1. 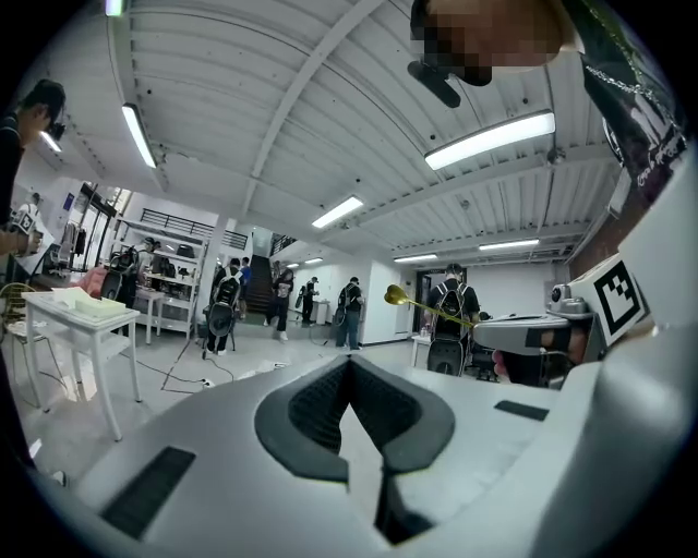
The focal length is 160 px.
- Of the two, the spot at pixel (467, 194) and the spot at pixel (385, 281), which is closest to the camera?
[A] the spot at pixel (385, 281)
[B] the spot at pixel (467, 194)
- B
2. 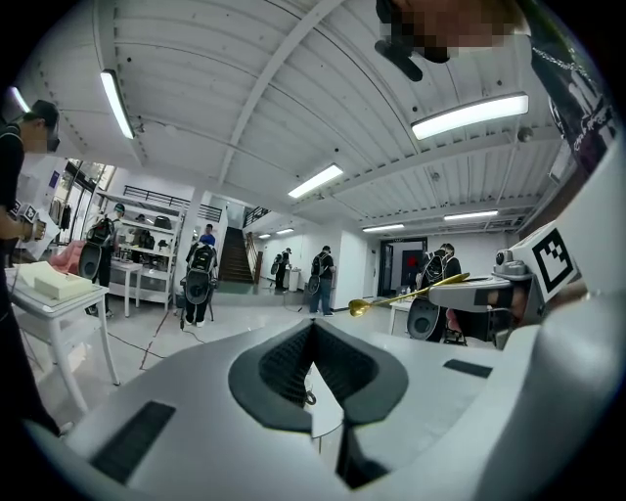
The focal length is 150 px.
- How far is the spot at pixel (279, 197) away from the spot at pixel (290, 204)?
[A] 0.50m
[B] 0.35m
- A
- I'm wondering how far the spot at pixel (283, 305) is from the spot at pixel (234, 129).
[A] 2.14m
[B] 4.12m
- B
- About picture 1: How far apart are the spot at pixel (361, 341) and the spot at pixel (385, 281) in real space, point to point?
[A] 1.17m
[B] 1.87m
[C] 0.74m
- B
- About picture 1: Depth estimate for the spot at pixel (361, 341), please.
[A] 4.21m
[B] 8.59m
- A
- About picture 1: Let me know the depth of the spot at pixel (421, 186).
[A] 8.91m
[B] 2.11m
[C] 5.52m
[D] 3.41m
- B
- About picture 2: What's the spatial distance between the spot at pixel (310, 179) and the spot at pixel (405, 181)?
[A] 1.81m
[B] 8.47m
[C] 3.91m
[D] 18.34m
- A
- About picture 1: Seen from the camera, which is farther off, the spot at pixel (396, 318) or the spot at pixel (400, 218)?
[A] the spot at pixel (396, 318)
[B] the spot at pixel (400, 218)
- A
